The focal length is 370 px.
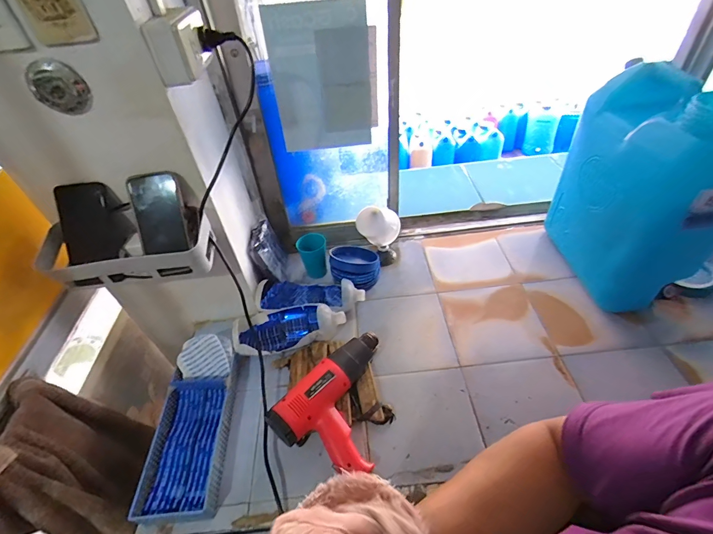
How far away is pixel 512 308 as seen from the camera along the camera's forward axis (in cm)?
81.3

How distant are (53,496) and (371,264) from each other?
68.5 centimetres

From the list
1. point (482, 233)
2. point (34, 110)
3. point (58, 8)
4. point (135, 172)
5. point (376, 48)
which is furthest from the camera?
point (482, 233)

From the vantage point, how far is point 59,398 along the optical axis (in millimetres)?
618

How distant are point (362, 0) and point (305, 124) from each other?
259 millimetres

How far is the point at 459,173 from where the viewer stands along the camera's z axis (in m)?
1.195

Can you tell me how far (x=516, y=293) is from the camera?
0.845m

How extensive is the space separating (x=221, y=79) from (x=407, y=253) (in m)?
0.592

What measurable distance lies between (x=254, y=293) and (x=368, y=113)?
485mm

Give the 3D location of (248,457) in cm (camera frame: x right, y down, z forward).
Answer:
(-19.5, 34.2, 65.6)

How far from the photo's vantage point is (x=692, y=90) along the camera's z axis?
25.00 inches

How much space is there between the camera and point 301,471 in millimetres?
624

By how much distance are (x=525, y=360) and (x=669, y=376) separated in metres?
0.253

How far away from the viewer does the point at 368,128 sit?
849 mm

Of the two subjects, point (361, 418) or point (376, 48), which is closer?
point (361, 418)

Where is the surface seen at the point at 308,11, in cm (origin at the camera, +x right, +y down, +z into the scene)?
(-8.8, -47.0, 67.4)

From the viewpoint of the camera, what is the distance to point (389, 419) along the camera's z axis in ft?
2.189

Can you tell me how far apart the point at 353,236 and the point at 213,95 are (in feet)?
1.549

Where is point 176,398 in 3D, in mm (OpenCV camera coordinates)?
(-351, 257, 713)

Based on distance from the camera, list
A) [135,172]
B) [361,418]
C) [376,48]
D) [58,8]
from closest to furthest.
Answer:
[58,8], [135,172], [361,418], [376,48]

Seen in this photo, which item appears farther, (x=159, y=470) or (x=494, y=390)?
(x=494, y=390)

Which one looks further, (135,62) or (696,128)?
(696,128)

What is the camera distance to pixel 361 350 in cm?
69.9
